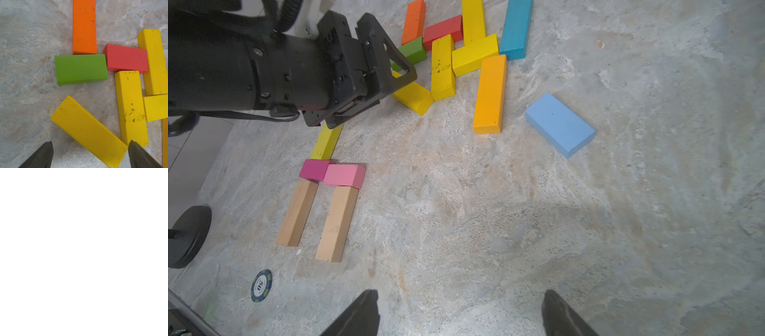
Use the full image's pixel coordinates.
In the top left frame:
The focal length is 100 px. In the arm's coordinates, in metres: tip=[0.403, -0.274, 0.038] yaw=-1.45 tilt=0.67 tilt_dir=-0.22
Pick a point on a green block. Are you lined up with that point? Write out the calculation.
Green block: pixel (81, 68)
Going straight down, the gripper lands at: (89, 142)
Offset right in the picture ≈ -0.009 m
Offset up in the picture ≈ 0.073 m
Picture right, in the arm's axes = (cos(yaw), sin(yaw)) = (cos(-1.45), sin(-1.45)) = (0.121, -0.993)
Picture up, in the arm's axes = (-sin(yaw), cos(yaw)) = (0.993, 0.121)
Move = offset right · picture right + offset up · picture up = -0.009 · (0.121, -0.993) + 0.073 · (0.993, 0.121) = (0.071, 0.018) m
New position = tip + move = (0.403, -0.274) + (0.071, 0.018) = (0.474, -0.256) m
Length of the move = √(0.071² + 0.018²) = 0.073 m
Lined up (within 0.02 m)? 0.073 ≥ 0.02, so no
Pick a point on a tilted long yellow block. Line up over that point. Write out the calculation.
Tilted long yellow block: pixel (88, 132)
Going straight down, the gripper lands at: (89, 142)
Offset right in the picture ≈ -0.001 m
Offset up in the picture ≈ 0.008 m
Picture right, in the arm's axes = (cos(yaw), sin(yaw)) = (cos(-1.45), sin(-1.45)) = (0.121, -0.993)
Picture up, in the arm's axes = (-sin(yaw), cos(yaw)) = (0.993, 0.121)
Move = offset right · picture right + offset up · picture up = -0.001 · (0.121, -0.993) + 0.008 · (0.993, 0.121) = (0.008, 0.002) m
New position = tip + move = (0.403, -0.274) + (0.008, 0.002) = (0.411, -0.272) m
Length of the move = √(0.008² + 0.002²) = 0.008 m
Lined up before the move (within 0.02 m)? 0.008 < 0.02, so yes
